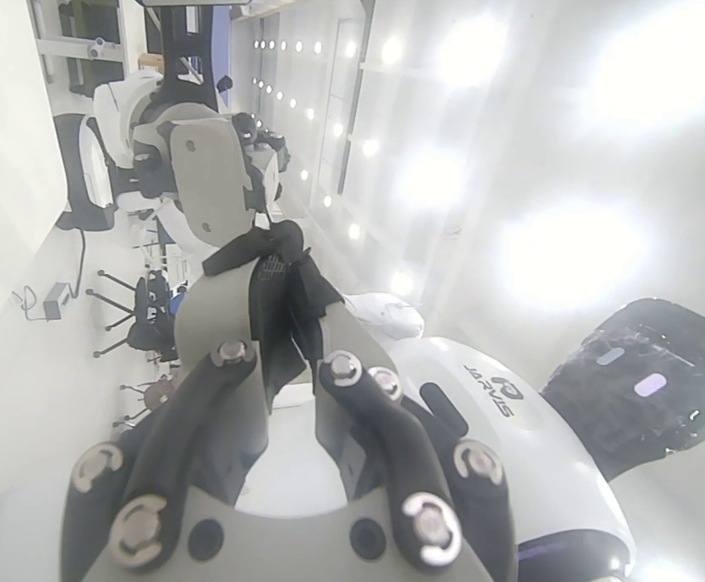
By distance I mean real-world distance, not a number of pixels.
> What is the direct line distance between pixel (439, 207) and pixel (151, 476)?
About 5.26 metres, straight-line.
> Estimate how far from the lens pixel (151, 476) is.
Close to 0.06 metres.
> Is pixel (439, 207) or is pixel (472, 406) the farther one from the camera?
I'd go with pixel (439, 207).
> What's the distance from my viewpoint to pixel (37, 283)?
Around 1.84 metres.
